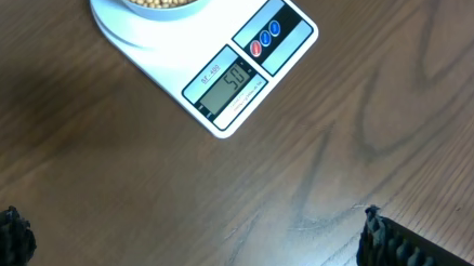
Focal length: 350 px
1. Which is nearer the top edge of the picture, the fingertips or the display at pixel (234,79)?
the display at pixel (234,79)
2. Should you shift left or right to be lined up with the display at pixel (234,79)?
right
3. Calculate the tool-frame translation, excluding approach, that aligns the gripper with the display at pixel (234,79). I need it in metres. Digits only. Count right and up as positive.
[0.036, -0.049]
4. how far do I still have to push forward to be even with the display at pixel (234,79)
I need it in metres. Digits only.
0.248
